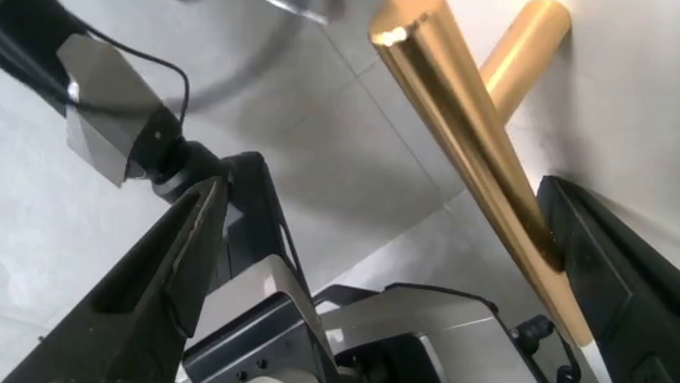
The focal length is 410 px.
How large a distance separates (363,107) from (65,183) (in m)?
0.49

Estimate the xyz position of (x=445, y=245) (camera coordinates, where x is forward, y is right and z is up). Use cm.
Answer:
(86.0, 22.3, -11.4)

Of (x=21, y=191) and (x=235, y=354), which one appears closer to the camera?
(x=235, y=354)

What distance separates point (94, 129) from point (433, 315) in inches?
16.81

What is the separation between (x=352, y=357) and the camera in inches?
21.60

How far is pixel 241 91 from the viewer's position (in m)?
0.64

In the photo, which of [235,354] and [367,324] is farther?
[367,324]

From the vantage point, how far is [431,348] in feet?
1.66

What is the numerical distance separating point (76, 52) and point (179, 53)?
26.9 centimetres

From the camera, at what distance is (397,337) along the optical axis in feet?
1.74

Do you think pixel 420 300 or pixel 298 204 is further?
pixel 298 204

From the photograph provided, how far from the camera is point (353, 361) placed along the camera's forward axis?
54.4 cm

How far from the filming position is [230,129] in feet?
2.24

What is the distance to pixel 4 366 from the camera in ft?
2.89

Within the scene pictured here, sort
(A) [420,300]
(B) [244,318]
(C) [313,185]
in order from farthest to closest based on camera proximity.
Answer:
(C) [313,185] > (A) [420,300] > (B) [244,318]

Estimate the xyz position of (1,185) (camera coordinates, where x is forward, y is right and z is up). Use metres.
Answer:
(0.633, -0.508, 0.009)

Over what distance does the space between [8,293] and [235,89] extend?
571mm

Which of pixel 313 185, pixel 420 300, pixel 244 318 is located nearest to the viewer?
pixel 244 318

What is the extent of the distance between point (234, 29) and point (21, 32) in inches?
12.14

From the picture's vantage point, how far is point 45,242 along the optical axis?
0.71 m

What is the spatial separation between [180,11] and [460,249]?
2.111 ft

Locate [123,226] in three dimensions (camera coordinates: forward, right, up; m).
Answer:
(0.719, -0.372, -0.061)

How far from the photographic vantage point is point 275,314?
0.38 metres
